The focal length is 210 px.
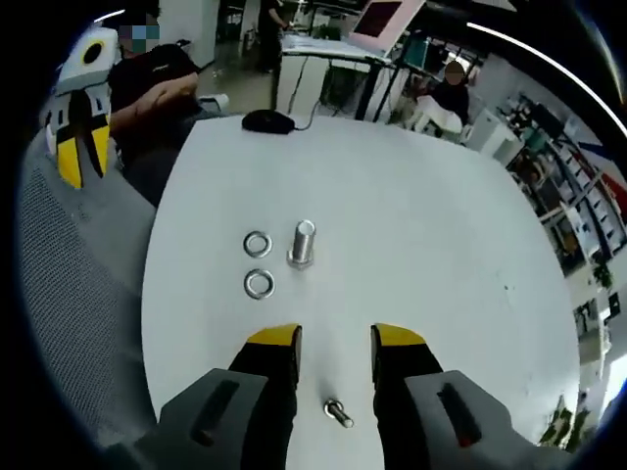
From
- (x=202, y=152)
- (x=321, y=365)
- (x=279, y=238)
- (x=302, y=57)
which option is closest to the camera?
(x=321, y=365)

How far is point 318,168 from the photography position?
1.130ft

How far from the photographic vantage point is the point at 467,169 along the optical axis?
0.51 m

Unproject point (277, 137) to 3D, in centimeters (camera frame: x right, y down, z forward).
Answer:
(-9.9, -19.4, 37.5)

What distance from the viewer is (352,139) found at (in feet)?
1.39

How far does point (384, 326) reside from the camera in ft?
0.33

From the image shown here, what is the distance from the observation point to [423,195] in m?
0.37

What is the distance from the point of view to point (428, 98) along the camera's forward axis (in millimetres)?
1562

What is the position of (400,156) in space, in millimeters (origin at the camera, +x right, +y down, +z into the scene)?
(167, -179, 431)

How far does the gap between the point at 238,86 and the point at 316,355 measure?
3.35 m

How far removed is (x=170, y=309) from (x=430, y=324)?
327mm

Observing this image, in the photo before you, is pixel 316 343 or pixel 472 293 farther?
pixel 472 293

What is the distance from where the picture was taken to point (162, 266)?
0.652ft

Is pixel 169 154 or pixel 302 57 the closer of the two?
pixel 169 154

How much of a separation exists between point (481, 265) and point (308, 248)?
33.2 centimetres

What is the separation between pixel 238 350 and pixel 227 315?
40 millimetres

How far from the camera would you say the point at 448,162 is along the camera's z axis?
492 mm
